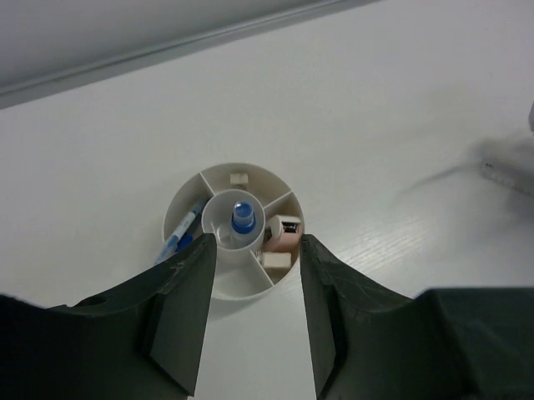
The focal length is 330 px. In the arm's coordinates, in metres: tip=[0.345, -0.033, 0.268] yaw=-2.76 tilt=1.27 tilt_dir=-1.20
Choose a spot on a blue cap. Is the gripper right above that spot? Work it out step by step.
Blue cap: pixel (244, 218)
Where the gripper would land: (255, 300)
Offset right in the image ≈ -0.012 m
Offset up in the image ≈ 0.054 m
Image right, in the arm's axes = (cos(yaw), sin(yaw)) = (cos(-2.76), sin(-2.76)) = (-0.928, -0.372)
Image up, in the arm's axes = (-sin(yaw), cos(yaw)) = (0.372, -0.928)
Move = offset right × image right + offset up × image up = -0.012 × (-0.928, -0.372) + 0.054 × (0.372, -0.928) = (0.031, -0.046) m
Goal = tip + move = (0.345, -0.033) + (0.031, -0.046) = (0.376, -0.079) m
Distance to move = √(0.031² + (-0.046)²) = 0.055 m
Lined up (within 0.02 m)? 0.055 ≥ 0.02, so no
